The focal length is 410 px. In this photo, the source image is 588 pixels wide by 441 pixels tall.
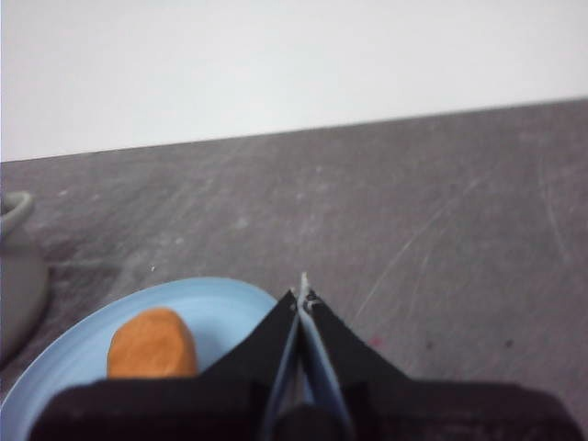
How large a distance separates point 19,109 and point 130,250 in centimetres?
55.9

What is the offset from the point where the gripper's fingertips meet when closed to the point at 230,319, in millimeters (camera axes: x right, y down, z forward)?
(-59, 57, 208)

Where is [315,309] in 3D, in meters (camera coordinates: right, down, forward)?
(0.004, 0.024, 0.112)

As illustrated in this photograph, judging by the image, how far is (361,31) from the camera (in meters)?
0.671

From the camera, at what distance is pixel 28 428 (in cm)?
27.0

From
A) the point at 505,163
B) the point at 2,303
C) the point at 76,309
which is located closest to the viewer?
the point at 2,303

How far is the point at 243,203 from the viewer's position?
1.768 ft

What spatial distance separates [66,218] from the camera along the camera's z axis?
584mm

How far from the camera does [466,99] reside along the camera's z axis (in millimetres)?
702

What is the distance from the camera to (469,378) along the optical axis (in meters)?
0.265

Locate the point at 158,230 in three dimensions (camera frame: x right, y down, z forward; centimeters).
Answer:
(-17.6, 1.3, 51.1)

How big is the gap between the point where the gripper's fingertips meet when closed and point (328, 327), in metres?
0.034

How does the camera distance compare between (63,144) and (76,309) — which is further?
(63,144)

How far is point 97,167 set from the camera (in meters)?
0.757

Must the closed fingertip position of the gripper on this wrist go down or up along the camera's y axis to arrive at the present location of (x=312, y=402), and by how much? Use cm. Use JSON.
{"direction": "down", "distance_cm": 2.3}

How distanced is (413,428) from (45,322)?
1.390 ft

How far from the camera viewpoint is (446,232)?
1.337ft

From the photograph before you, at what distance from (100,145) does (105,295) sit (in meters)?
0.534

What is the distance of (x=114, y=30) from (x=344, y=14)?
398mm

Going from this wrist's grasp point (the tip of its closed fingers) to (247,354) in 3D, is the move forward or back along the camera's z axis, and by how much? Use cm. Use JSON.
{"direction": "back", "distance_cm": 4.6}

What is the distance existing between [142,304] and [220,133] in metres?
0.504

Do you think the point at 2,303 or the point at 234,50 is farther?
the point at 234,50

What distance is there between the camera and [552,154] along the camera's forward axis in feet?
1.681

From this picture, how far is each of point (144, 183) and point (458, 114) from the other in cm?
52.9

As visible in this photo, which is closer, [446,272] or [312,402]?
[312,402]

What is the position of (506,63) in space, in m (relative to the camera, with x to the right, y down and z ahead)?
(0.327, -0.248, 0.664)

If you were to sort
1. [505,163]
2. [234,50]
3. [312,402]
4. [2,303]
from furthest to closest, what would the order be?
[234,50] → [505,163] → [2,303] → [312,402]
